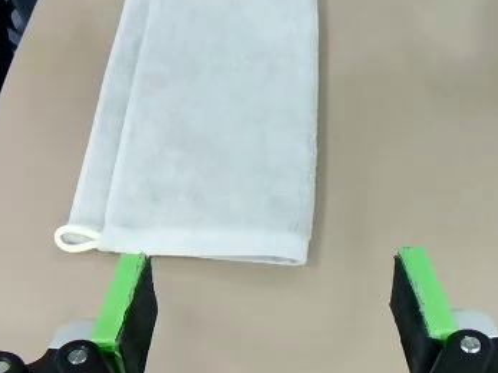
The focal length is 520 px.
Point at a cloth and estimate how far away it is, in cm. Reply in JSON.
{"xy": [200, 159], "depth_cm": 40.5}
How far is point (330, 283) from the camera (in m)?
0.359
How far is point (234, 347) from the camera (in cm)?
33.9
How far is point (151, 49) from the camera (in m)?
0.460
